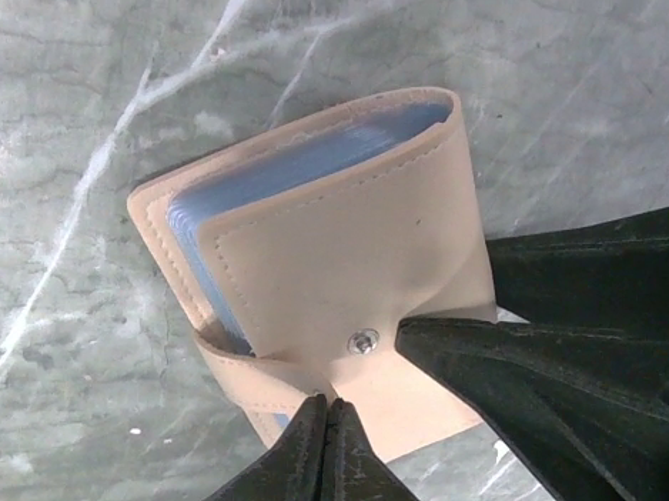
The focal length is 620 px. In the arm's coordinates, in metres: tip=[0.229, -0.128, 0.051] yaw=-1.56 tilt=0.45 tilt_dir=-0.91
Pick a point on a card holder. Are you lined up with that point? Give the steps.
Card holder: at (311, 231)
Where the gripper would land: (312, 370)
Gap right in the image: about 0.000 m
Gap up in the image: about 0.040 m
Image right, in the arm's axes = (cos(yaw), sin(yaw)) = (cos(-1.56), sin(-1.56)) = (0.011, -1.000)
Image up, in the arm's axes = (-sin(yaw), cos(yaw)) = (1.000, 0.011)
Move = gap right * image right + gap up * image up = 0.000 * (0.011, -1.000) + 0.040 * (1.000, 0.011) = (0.040, 0.000) m
Target = tip + move = (0.229, -0.128) + (0.040, 0.000) = (0.269, -0.128) m
Distance to move = sqrt(0.040^2 + 0.000^2) = 0.040 m
Lined up (within 0.02 m)? 0.040 >= 0.02, so no
